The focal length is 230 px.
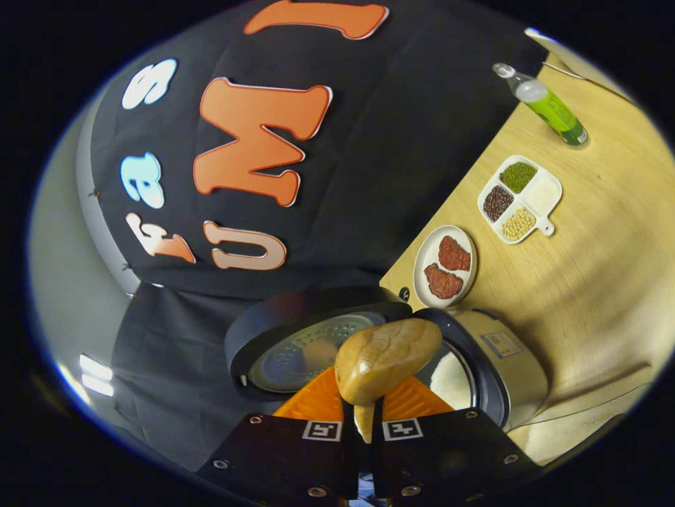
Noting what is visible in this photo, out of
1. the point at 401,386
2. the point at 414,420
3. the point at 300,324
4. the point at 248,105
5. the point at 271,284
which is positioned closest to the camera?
the point at 414,420

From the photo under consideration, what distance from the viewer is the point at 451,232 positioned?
47.4 cm

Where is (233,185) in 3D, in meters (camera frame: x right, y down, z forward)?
(-0.288, -0.210, 0.546)

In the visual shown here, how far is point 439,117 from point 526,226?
0.32m

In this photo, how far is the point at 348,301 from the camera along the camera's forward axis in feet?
0.70

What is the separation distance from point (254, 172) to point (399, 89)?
1.342ft

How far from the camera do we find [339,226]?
67.7 centimetres

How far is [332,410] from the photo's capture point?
77 mm

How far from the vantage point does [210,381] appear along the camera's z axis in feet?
2.84

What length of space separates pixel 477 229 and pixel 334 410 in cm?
47.3

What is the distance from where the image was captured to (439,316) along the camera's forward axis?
0.804ft

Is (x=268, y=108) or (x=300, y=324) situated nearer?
(x=300, y=324)

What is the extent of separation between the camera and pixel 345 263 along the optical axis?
0.82m

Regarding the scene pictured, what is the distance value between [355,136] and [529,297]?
19.57 inches

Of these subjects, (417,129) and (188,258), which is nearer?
(417,129)

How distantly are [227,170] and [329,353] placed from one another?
0.54 m

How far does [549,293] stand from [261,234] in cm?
75.3

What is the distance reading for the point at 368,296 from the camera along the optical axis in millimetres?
228

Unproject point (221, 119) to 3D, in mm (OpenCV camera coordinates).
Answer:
(-281, -352, 380)

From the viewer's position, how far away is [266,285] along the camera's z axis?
0.95 metres

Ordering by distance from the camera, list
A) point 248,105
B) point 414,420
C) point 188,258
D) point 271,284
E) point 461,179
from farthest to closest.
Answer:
point 271,284
point 188,258
point 461,179
point 248,105
point 414,420

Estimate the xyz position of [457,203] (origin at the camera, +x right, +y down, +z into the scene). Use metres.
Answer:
(0.299, -0.144, 0.495)
